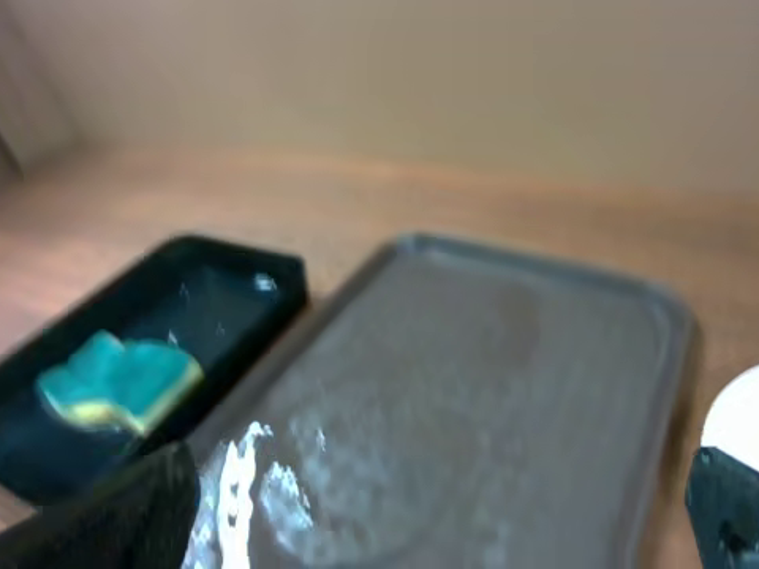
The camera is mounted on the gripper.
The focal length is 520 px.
Along the gripper's pointing direction, the brown tray at [438, 433] lies ahead of the fingertips by 21.5 centimeters.
To be in line with the sponge, the fingertips should slide 24.8 centimeters left.
Along the gripper's pointing direction, the sponge lies ahead of the fingertips by 25.0 centimeters.
